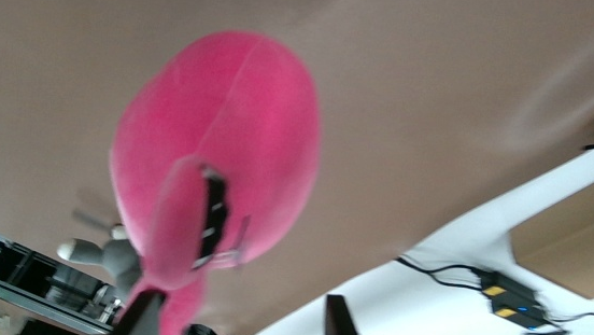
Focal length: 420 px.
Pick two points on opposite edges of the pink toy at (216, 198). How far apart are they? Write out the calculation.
Physical size: about 11.3 cm
Edges: (126, 111), (268, 249)
Size in the image = sqrt((268 - 126)^2 + (249 - 111)^2) = 198 px
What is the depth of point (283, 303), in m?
1.100
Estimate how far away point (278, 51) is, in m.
0.243
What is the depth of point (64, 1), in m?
0.555
